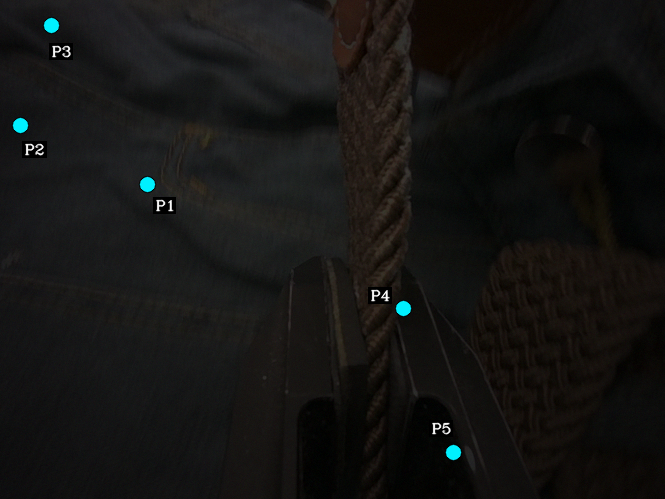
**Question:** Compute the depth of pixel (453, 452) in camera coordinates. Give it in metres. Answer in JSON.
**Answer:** {"result_m": 0.054}

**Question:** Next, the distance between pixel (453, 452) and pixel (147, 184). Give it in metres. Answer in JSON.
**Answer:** {"result_m": 0.143}

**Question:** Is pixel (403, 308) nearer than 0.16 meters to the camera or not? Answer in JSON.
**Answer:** {"result": true}

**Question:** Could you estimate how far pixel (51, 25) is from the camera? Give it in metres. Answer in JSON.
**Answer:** {"result_m": 0.202}

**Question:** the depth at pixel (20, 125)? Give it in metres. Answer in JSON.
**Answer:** {"result_m": 0.178}

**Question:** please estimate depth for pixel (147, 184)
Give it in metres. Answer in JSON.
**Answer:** {"result_m": 0.155}

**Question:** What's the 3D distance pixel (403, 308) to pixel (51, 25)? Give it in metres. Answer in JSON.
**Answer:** {"result_m": 0.236}

